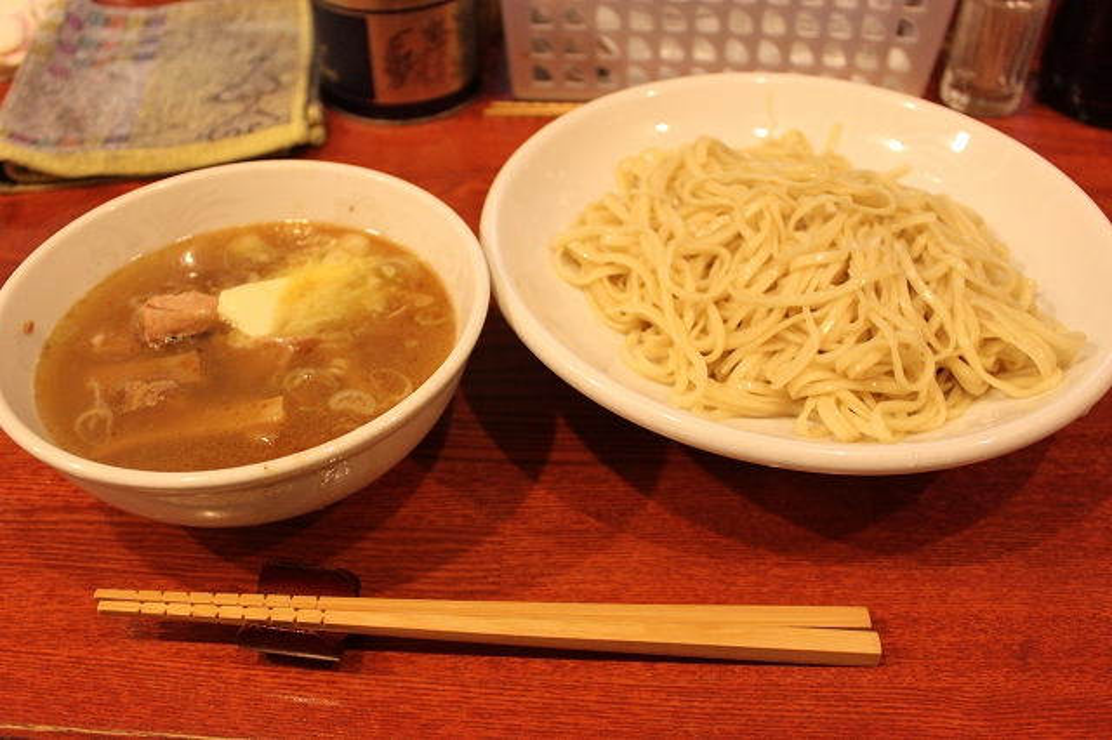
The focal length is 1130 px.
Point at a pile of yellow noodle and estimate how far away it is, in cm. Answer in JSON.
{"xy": [810, 289], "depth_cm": 39.5}
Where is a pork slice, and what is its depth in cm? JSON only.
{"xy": [178, 317], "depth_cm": 37.8}
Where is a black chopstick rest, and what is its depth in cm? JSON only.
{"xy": [294, 634], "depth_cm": 32.6}
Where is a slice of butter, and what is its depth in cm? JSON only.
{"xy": [256, 306], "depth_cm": 38.6}
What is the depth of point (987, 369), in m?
0.377
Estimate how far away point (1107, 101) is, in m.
0.535
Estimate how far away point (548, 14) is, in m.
0.538
